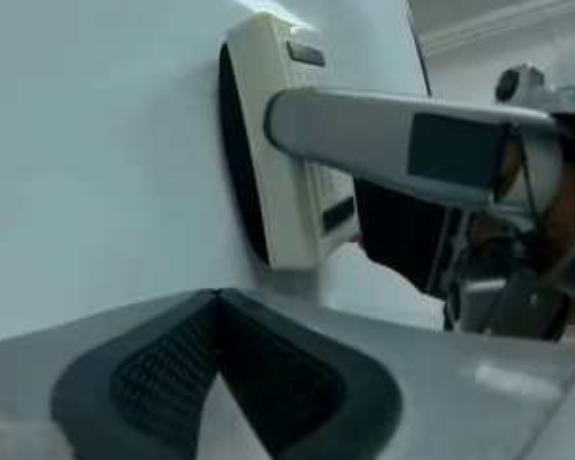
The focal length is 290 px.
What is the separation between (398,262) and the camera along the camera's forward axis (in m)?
0.175

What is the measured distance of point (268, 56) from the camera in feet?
0.357

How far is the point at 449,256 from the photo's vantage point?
16.1 cm

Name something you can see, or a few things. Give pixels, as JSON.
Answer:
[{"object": "eraser", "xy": [287, 212]}]

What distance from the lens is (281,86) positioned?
112mm

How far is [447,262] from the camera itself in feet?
0.533

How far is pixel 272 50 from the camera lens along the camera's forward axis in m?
0.108

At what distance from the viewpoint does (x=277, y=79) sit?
0.111 meters

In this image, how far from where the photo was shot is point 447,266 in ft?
0.534
